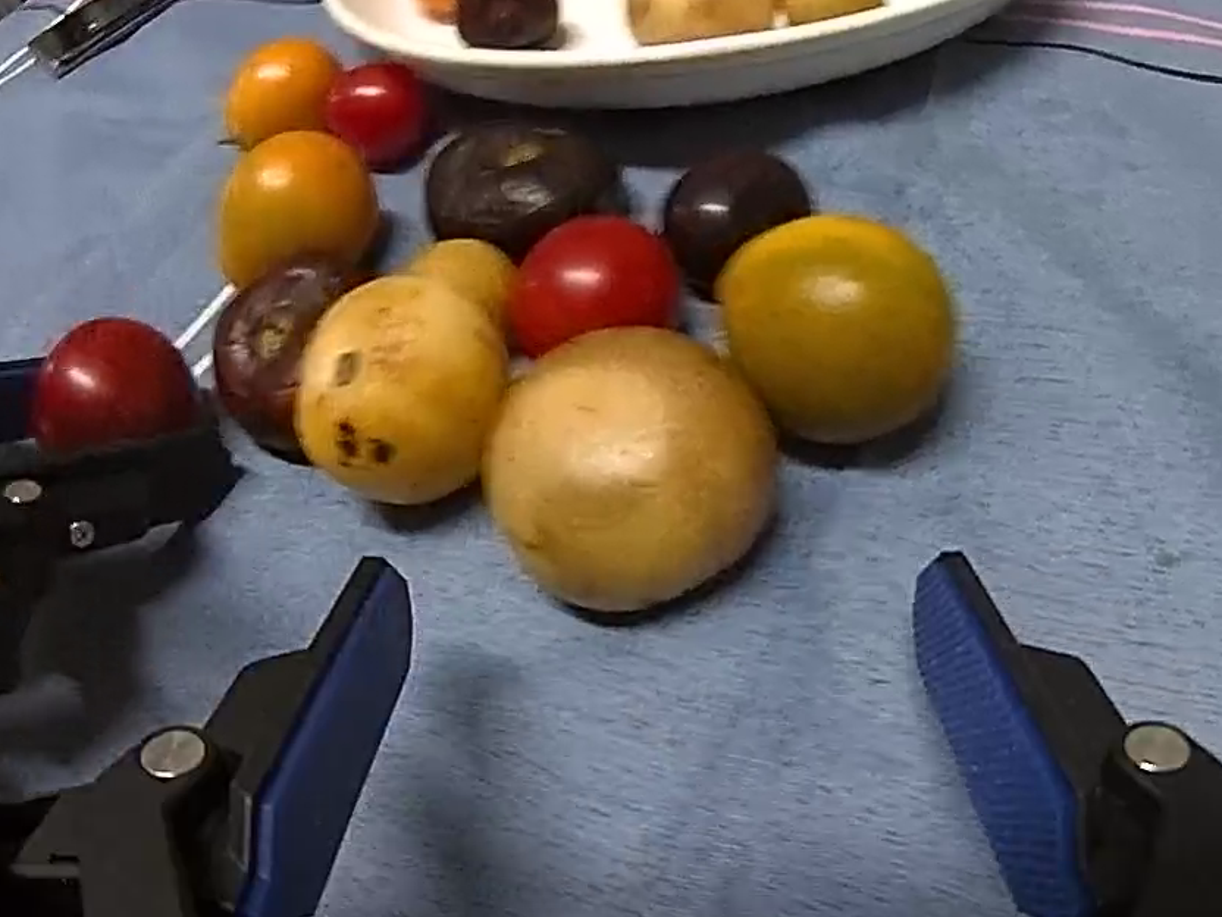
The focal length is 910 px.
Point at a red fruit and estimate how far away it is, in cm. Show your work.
Location: (595, 272)
Edges: (508, 298), (673, 259)
Span in pixels = √((673 − 508)² + (298 − 259)²) = 170 px
Real span ≈ 3.1 cm
Depth = focal length × real span / span in pixels = 910 × 3.1 / 170 = 16.6 cm
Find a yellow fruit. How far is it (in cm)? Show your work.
Location: (840, 325)
Edges: (813, 217), (868, 438)
Span in pixels = √((868 − 813)² + (438 − 217)²) = 228 px
Real span ≈ 3.7 cm
Depth = focal length × real span / span in pixels = 910 × 3.7 / 228 = 14.8 cm
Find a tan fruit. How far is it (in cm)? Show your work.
Location: (636, 457)
Edges: (505, 539), (750, 394)
Span in pixels = √((750 − 505)² + (539 − 394)²) = 285 px
Real span ≈ 4.2 cm
Depth = focal length × real span / span in pixels = 910 × 4.2 / 285 = 13.4 cm
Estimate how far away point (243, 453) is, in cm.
17.3
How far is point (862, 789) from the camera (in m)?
0.112
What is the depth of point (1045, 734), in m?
0.077
